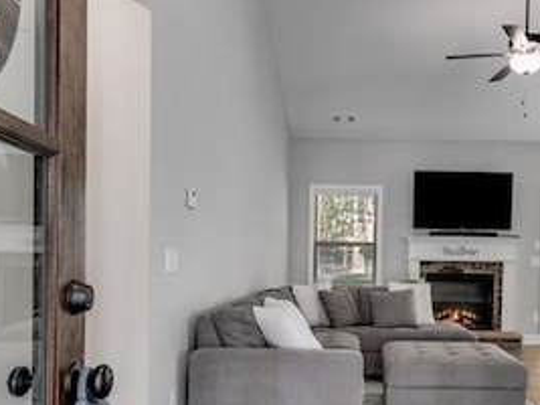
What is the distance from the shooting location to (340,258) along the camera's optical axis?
25.1ft

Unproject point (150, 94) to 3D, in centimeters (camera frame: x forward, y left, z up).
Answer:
(290, 53, 49)

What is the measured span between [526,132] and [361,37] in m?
2.72

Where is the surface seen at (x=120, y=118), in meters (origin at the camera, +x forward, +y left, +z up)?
(2.89, 0.66, 0.37)

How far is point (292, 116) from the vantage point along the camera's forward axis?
740 cm

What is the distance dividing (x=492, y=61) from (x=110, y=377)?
5993 millimetres

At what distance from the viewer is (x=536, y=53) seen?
13.5 ft

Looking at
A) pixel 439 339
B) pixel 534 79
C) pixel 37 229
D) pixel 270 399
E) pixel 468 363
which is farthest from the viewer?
pixel 534 79

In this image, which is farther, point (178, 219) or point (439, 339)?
point (439, 339)

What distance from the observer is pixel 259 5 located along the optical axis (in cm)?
561

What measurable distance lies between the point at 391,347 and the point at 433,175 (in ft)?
12.1

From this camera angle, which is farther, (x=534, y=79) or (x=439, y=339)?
(x=534, y=79)

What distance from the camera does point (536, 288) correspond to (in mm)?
7216

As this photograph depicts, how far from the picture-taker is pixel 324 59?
6.42 meters

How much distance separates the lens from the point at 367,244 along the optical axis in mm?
7613

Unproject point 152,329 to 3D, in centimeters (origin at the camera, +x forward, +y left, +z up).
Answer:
(285, 54, -61)

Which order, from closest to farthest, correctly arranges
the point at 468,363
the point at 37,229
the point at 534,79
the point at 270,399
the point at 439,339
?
1. the point at 37,229
2. the point at 270,399
3. the point at 468,363
4. the point at 439,339
5. the point at 534,79

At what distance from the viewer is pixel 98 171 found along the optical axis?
288 cm

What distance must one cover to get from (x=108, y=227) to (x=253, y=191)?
2.61m

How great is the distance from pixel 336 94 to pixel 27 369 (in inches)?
246

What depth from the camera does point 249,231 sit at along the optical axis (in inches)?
205

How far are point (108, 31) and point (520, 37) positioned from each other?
2820 mm

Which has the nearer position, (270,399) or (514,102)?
(270,399)
